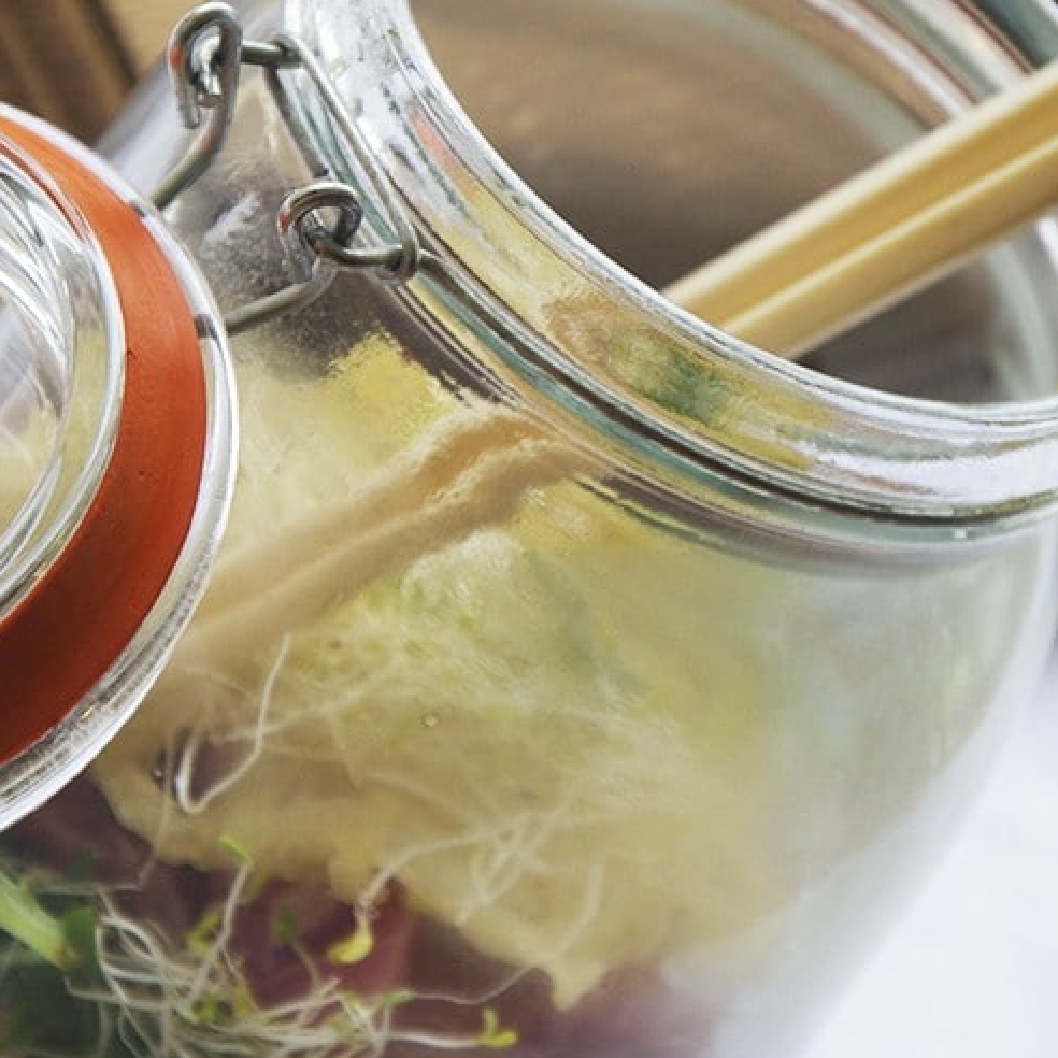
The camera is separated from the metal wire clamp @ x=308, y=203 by 36 cm.
